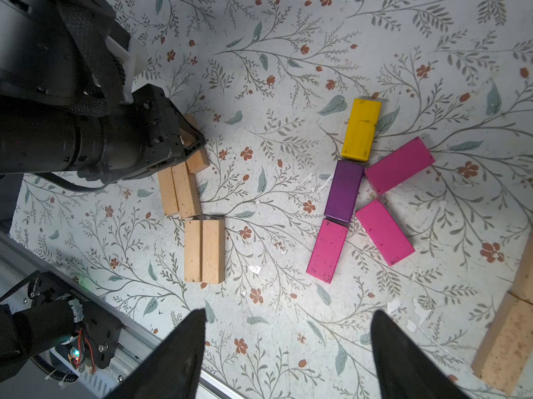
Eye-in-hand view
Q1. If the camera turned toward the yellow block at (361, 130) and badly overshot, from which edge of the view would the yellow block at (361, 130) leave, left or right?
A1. left

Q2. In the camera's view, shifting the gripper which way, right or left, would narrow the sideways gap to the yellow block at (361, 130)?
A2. right

